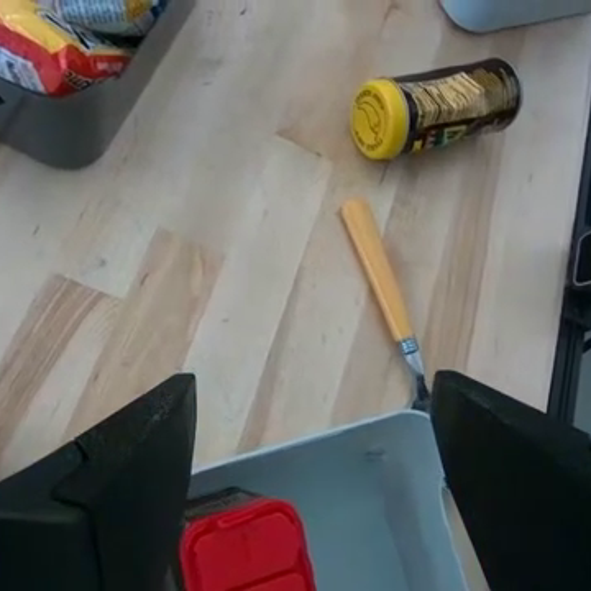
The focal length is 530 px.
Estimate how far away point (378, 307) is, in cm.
33.4
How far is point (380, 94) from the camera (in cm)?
32.4
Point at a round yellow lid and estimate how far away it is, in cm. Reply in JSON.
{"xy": [380, 107], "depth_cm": 32.5}
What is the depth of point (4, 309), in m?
0.28
